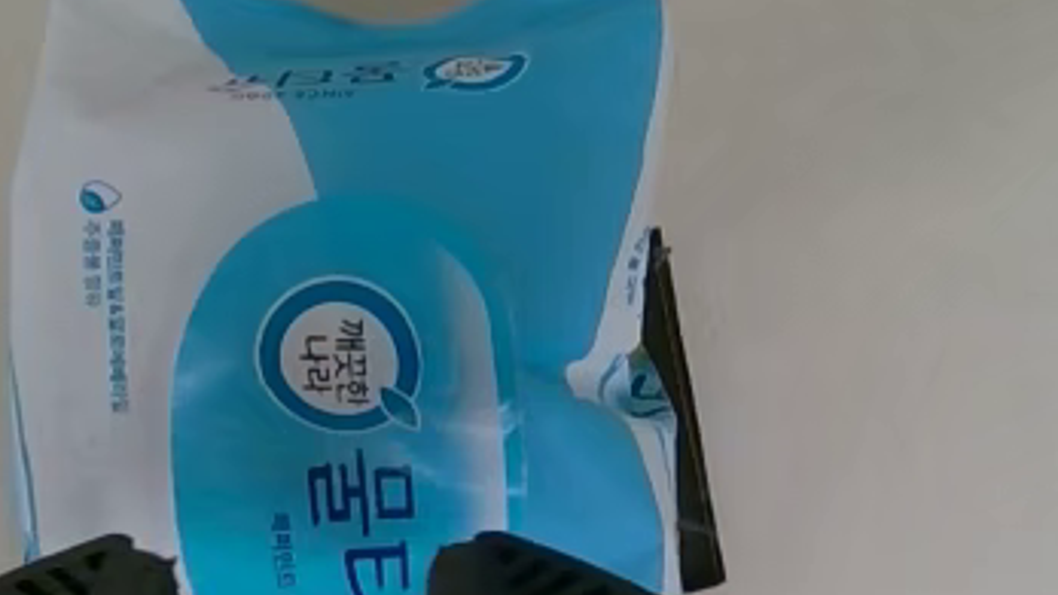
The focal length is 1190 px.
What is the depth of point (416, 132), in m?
0.135
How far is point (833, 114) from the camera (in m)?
0.181
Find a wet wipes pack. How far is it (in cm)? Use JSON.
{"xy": [419, 212], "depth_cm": 13.3}
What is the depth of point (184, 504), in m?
0.134
